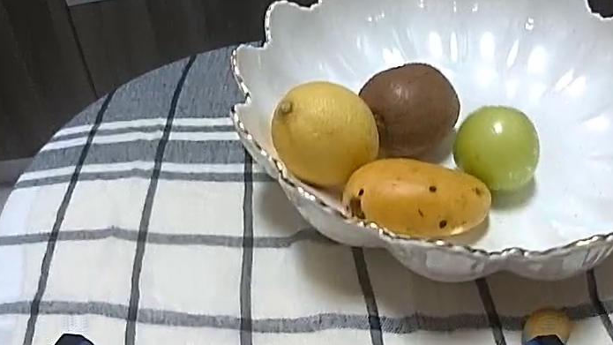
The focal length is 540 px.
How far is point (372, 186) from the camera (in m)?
0.26
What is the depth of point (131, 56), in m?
0.88
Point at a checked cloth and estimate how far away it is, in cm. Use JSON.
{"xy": [157, 314], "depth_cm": 26.7}
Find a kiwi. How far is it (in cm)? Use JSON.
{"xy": [410, 109], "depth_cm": 29.4}
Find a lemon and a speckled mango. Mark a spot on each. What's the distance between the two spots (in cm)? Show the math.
Lemon: pixel (325, 133), depth ≈ 26.4 cm
Speckled mango: pixel (417, 198), depth ≈ 25.0 cm
Offset in the image plane ≈ 5.3 cm
Depth offset = 26.4 − 25.0 = 1.4 cm
Total distance = √(offset in the image plane² + depth offset²) = √(5.3² + 1.4²) = 5.5 cm
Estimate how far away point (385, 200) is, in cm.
25.3
